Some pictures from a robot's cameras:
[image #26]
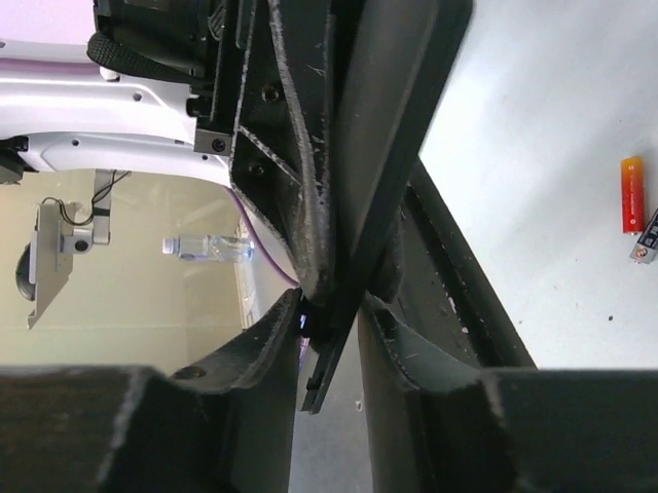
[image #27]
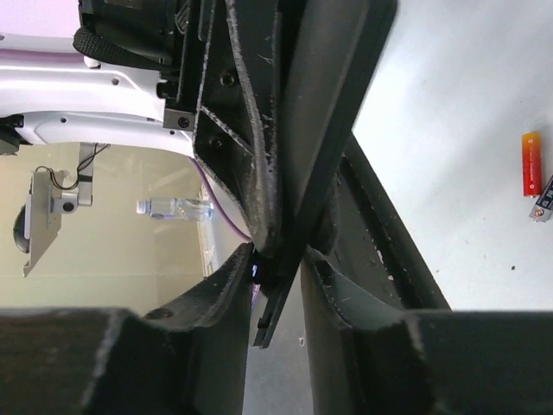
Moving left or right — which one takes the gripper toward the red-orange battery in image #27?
Right
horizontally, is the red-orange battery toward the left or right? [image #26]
Right
